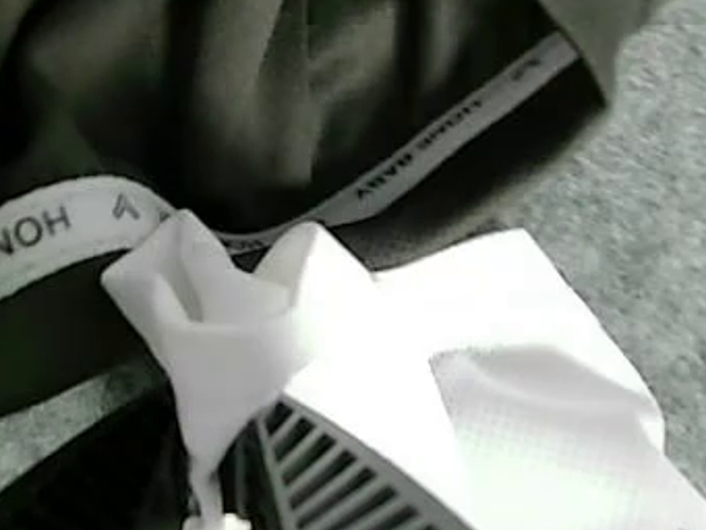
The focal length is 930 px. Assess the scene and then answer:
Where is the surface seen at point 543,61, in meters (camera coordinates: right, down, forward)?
(0.029, -0.031, 0.146)

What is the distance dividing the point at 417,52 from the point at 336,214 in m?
0.030

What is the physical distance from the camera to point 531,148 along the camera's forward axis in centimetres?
14.2

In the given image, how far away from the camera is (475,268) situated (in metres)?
0.153

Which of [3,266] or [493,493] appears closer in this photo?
[3,266]

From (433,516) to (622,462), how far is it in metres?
0.070

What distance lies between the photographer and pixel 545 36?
0.147 m

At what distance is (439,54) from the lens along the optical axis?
0.508ft

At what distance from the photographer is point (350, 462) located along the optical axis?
107mm

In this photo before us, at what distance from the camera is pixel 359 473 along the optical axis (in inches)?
4.11

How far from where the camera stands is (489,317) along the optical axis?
0.153m

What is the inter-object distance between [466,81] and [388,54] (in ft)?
0.045

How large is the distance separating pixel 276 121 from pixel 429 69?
0.093 ft

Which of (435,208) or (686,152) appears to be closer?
(435,208)

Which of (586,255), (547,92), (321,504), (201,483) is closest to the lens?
(321,504)

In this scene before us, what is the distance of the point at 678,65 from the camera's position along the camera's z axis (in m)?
0.182

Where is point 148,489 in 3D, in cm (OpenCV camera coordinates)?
(-2.3, 2.5, 10.4)

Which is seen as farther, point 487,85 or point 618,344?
point 618,344

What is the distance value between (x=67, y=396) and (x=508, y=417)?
7.0cm

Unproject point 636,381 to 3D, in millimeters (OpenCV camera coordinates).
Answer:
(46, 19, 160)

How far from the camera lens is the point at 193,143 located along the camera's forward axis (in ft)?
0.451

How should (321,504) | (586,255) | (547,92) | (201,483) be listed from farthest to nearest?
(586,255) > (547,92) > (201,483) > (321,504)
